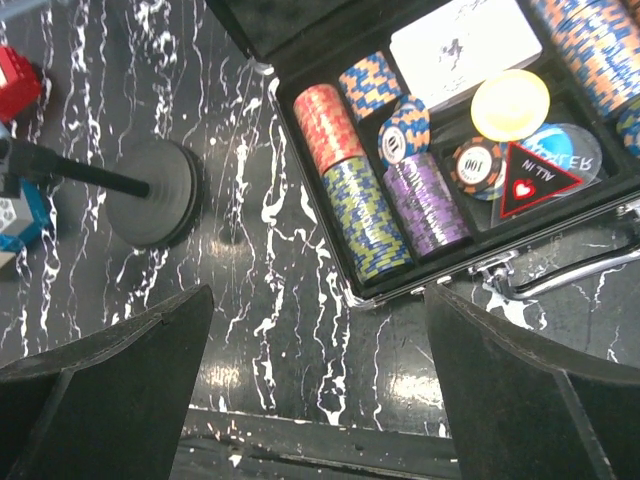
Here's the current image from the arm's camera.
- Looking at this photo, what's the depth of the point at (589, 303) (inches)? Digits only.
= 10.5
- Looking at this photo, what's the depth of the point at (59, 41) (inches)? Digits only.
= 19.5
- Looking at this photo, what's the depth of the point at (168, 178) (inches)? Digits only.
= 15.2
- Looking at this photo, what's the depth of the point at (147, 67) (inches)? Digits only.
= 17.1
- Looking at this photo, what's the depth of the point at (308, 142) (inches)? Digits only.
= 12.3
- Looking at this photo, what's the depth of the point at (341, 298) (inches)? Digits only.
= 12.8
